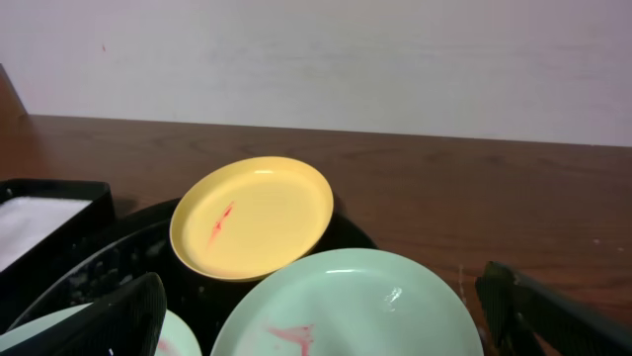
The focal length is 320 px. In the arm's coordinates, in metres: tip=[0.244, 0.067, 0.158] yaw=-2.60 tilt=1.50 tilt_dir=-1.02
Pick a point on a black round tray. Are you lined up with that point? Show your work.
Black round tray: at (202, 298)
Spot straight below the gripper: below the picture
Error right in the picture ≈ -0.113 m
Error up in the picture ≈ 0.137 m
Picture right, in the arm's axes = (cos(yaw), sin(yaw)) = (cos(-2.60), sin(-2.60)) = (-0.857, -0.516)
Picture up, in the arm's axes = (-sin(yaw), cos(yaw)) = (0.516, -0.857)
Move = error right × picture right + error up × picture up = -0.113 × (-0.857, -0.516) + 0.137 × (0.516, -0.857) = (0.168, -0.059) m
Target = tip + move = (0.244, 0.067) + (0.168, -0.059) = (0.412, 0.008) m
Distance to move = √(0.168² + (-0.059)²) = 0.178 m
Lined up (within 0.02 m)? 0.178 ≥ 0.02, so no
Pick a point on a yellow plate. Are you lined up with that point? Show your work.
Yellow plate: at (251, 219)
Spot straight below the gripper: below the picture
Error right in the picture ≈ -0.081 m
Error up in the picture ≈ 0.233 m
Picture right, in the arm's axes = (cos(yaw), sin(yaw)) = (cos(-2.60), sin(-2.60)) = (-0.857, -0.516)
Picture up, in the arm's axes = (-sin(yaw), cos(yaw)) = (0.516, -0.857)
Move = error right × picture right + error up × picture up = -0.081 × (-0.857, -0.516) + 0.233 × (0.516, -0.857) = (0.190, -0.158) m
Target = tip + move = (0.244, 0.067) + (0.190, -0.158) = (0.434, -0.091) m
Distance to move = √(0.190² + (-0.158)²) = 0.247 m
Lined up (within 0.02 m)? 0.247 ≥ 0.02, so no
